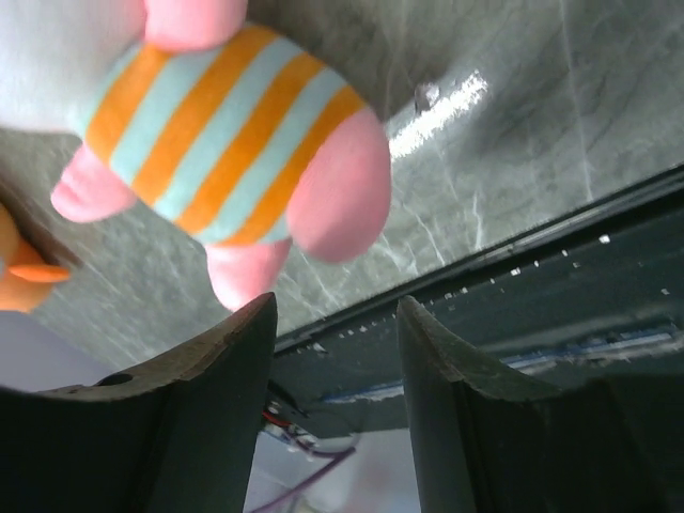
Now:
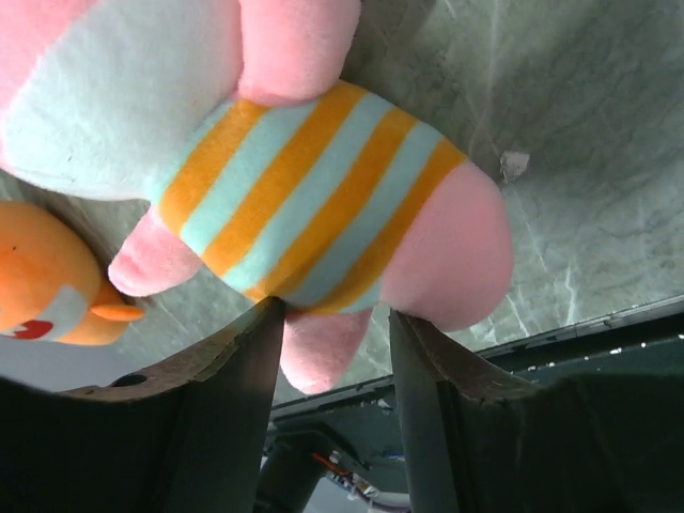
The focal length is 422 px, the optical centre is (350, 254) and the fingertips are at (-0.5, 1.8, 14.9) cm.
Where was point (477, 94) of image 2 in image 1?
[392, 28]
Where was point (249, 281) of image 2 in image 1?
[174, 212]
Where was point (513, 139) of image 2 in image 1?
[425, 72]
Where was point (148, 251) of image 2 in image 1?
[84, 181]
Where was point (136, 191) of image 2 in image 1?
[61, 126]
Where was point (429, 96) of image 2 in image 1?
[350, 30]
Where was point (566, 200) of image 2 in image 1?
[471, 129]
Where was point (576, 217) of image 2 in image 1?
[479, 146]
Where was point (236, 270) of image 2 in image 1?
[162, 202]
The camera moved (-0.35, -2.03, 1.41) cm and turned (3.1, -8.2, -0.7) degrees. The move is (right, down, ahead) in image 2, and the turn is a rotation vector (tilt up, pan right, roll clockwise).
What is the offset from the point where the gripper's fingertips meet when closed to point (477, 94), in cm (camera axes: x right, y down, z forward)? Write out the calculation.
Match in image 1: (392, 28)
Lens distortion: small
Without the rotation = (392, 28) rotated by (-3.1, 8.2, 0.7) degrees = (455, 52)
Shift in y = 52 - 94 = -42 px
Pixels from centre = 52 - 254 = -202 px
Depth = (focal length * move down - pixels from centre * move ahead) / shift = (422 * (-2.03) - (-202) * 1.41) / (-42) = (-856.66 - (-284.82)) / (-42) = -571.84 / (-42) = 13.6 cm
Right of the camera = (x - centre x) * depth / focal length = (477 - 350) * 13.6 / 422 = 4.1 cm
Down from the camera = (y - centre y) * depth / focal length = (94 - 254) * 13.6 / 422 = -5.2 cm
From the fingertips = (right, down, depth) - fingertips = (4.1, -5.2, 13.6) - (-0.5, 1.8, 14.9) = (4.6, -7.0, -1.3) cm
Between the fingers? no
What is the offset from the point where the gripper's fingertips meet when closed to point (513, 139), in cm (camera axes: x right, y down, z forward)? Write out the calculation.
Match in image 1: (425, 72)
Lens distortion: small
Without the rotation = (425, 72) rotated by (-3.1, 8.2, 0.7) degrees = (489, 94)
Shift in y = 94 - 139 = -45 px
Pixels from centre = 94 - 254 = -160 px
Depth = (focal length * move down - pixels from centre * move ahead) / shift = (422 * (-2.03) - (-160) * 1.41) / (-45) = (-856.66 - (-225.6)) / (-45) = -631.06 / (-45) = 14.0 cm
Right of the camera = (x - centre x) * depth / focal length = (513 - 350) * 14.0 / 422 = 5.4 cm
Down from the camera = (y - centre y) * depth / focal length = (139 - 254) * 14.0 / 422 = -3.8 cm
From the fingertips = (right, down, depth) - fingertips = (5.4, -3.8, 14.0) - (-0.5, 1.8, 14.9) = (5.9, -5.6, -0.9) cm
Between the fingers? no
